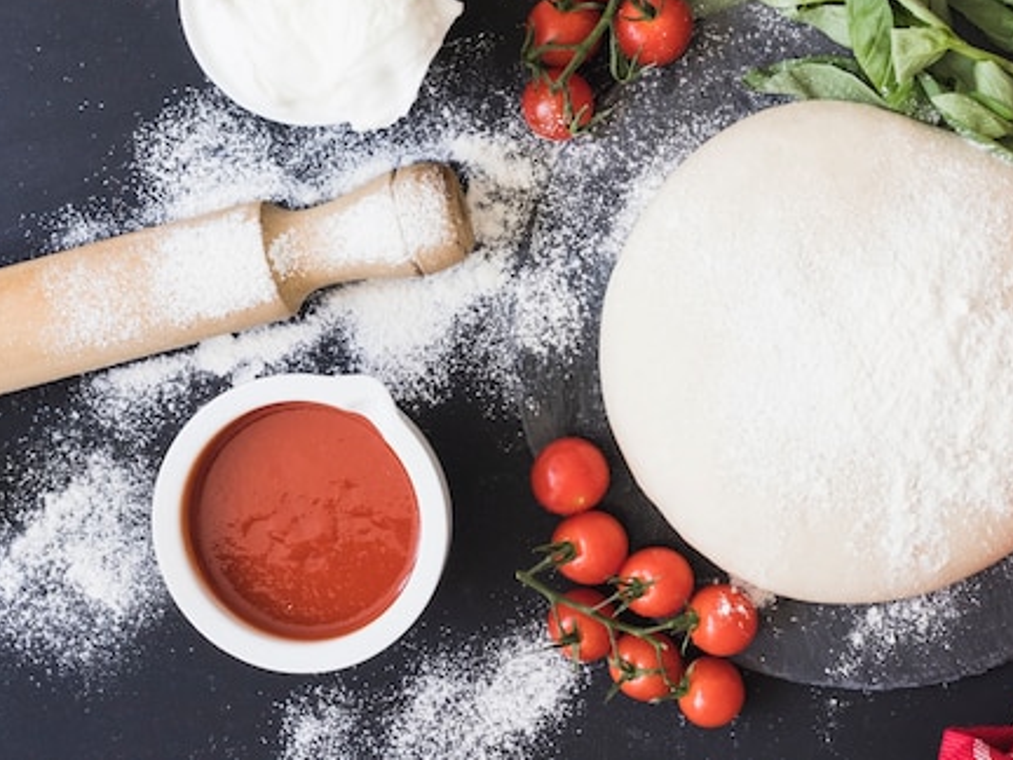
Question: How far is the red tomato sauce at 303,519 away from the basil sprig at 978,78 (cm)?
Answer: 27.6cm

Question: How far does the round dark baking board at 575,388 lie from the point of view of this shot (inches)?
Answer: 31.7in

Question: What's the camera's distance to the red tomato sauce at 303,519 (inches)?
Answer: 30.1in

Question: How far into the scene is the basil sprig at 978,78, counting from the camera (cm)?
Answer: 76.9cm

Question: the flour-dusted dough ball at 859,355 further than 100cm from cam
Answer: no

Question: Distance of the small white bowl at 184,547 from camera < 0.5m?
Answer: no

